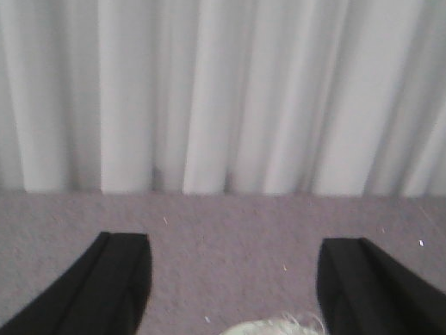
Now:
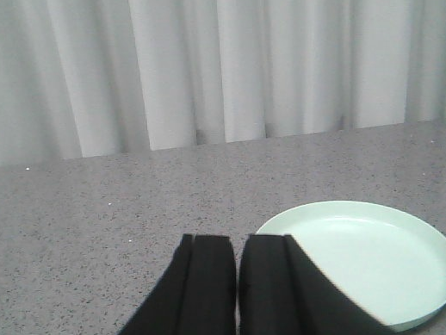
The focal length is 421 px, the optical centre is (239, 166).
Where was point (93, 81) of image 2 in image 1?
[44, 113]
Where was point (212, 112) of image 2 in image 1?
[172, 156]
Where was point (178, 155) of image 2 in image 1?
[130, 203]
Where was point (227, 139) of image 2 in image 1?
[185, 190]
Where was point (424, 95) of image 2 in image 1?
[385, 168]
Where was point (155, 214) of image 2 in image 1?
hidden
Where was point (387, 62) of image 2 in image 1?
[356, 139]
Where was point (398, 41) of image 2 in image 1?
[370, 123]
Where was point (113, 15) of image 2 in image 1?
[75, 45]
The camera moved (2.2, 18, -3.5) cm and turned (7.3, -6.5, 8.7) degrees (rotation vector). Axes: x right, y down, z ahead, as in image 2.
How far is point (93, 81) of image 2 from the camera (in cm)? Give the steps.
Same point in image 1: (44, 113)
Lens distortion: small
Corrected for the turn = (44, 113) rotated by (-7.3, 6.5, -8.7) degrees = (98, 193)
Disparity in y = 193 - 81 = 112 px
Pixels from centre = 193 - 166 = 27 px
Depth = (focal length * move down - pixels from centre * move ahead) / disparity = (421 * 18 - 27 * (-3.5)) / 112 = (7578 - (-94.5)) / 112 = 7672.5 / 112 = 68.5 cm
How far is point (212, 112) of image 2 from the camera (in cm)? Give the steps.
Same point in image 1: (172, 156)
Lens distortion: small
Corrected for the turn = (172, 156) rotated by (-7.3, 6.5, -8.7) degrees = (223, 216)
Disparity in y = 216 - 112 = 104 px
Pixels from centre = 216 - 166 = 50 px
Depth = (focal length * move down - pixels from centre * move ahead) / disparity = (421 * 18 - 50 * (-3.5)) / 104 = (7578 - (-175)) / 104 = 7753 / 104 = 74.5 cm
